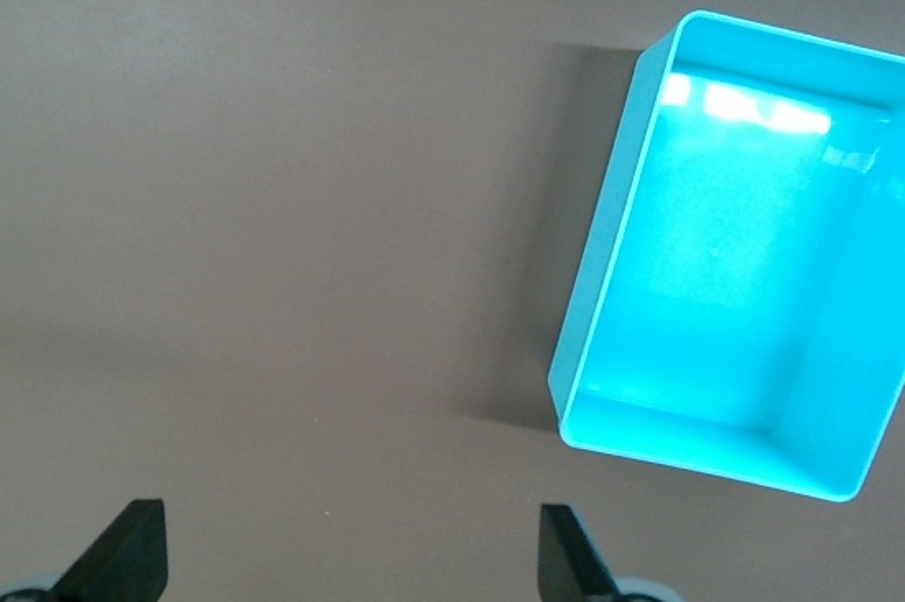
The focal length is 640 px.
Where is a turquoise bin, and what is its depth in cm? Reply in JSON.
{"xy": [737, 342], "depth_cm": 56.7}
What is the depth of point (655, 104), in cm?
39.7
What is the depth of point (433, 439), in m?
0.596
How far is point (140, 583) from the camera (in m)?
0.135
